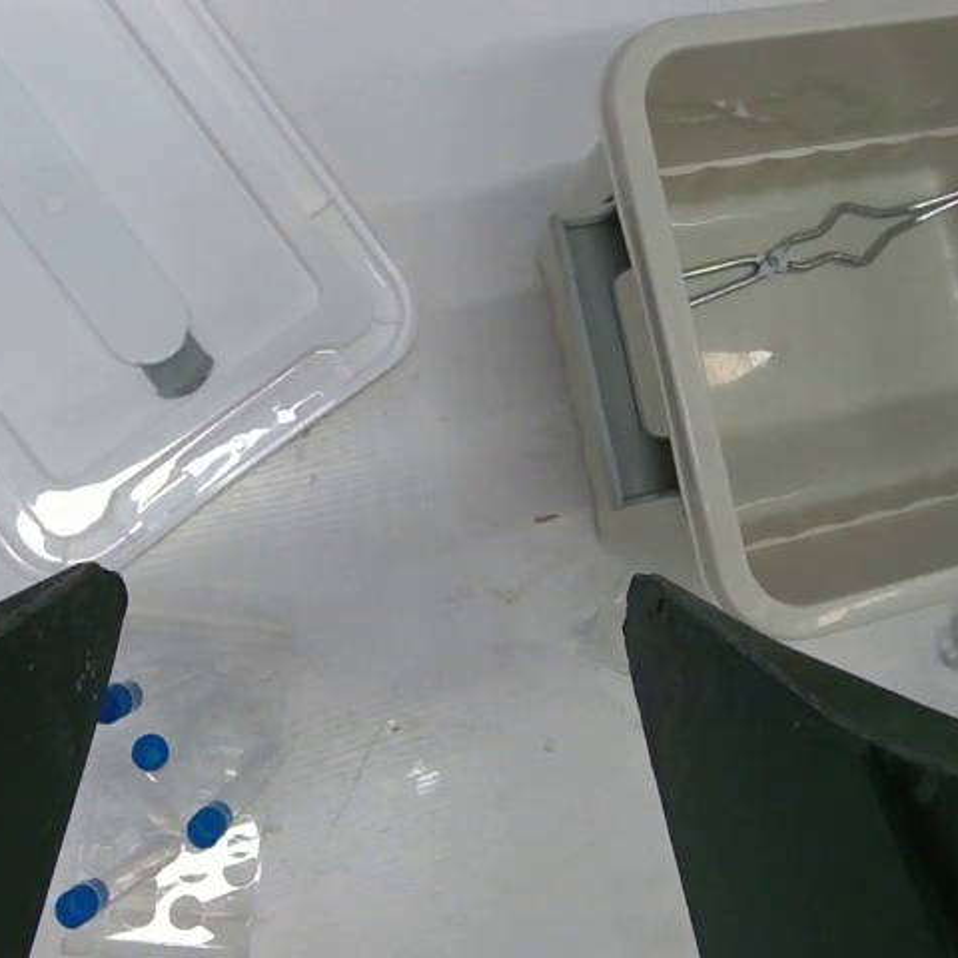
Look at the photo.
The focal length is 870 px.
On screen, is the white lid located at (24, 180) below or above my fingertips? Above.
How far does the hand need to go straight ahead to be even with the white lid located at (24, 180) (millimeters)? About 265 millimeters.
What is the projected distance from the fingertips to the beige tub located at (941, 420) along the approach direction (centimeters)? About 24.8 centimeters.
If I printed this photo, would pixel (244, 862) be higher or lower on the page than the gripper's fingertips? Lower.
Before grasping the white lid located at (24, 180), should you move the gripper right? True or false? False.
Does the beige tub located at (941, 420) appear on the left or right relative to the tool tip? Right.
